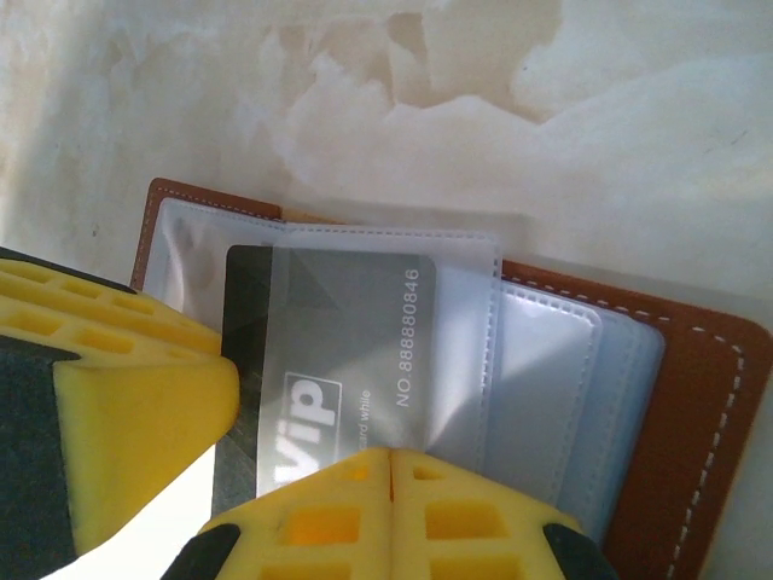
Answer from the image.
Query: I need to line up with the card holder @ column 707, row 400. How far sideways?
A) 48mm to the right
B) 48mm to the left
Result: A
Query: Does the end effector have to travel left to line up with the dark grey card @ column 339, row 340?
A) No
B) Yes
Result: B
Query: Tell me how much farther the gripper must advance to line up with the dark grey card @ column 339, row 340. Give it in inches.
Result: 0.7in
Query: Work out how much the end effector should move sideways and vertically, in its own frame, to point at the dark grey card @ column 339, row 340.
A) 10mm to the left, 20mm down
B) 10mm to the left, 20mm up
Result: B
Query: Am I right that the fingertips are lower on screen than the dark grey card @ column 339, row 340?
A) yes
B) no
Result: A
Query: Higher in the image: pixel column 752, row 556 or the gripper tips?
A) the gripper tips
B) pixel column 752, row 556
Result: A
